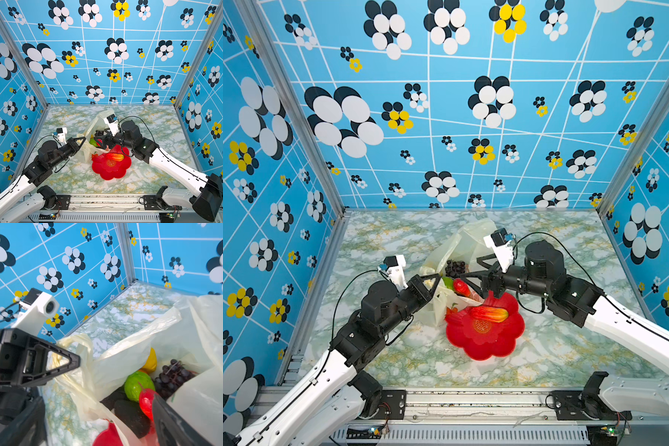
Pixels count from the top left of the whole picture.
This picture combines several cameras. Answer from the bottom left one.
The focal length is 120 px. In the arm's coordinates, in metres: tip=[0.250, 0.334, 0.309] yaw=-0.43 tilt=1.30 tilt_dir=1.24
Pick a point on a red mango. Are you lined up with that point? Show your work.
Red mango: at (146, 402)
Going straight down, the gripper lands at: (125, 434)
Offset right in the image ≈ 0.038 m
Offset up in the image ≈ 0.054 m
Image right, in the arm's axes = (cos(yaw), sin(yaw)) = (cos(-0.43), sin(-0.43)) = (0.909, -0.417)
Image up, in the arm's axes = (-sin(yaw), cos(yaw)) = (0.417, 0.909)
Move = offset right × image right + offset up × image up = 0.038 × (0.909, -0.417) + 0.054 × (0.417, 0.909) = (0.057, 0.033) m
Goal = tip + move = (0.250, 0.334) + (0.057, 0.033) = (0.307, 0.367) m
Length of the move = √(0.057² + 0.033²) = 0.066 m
Lined up (within 0.02 m)? 0.066 ≥ 0.02, so no
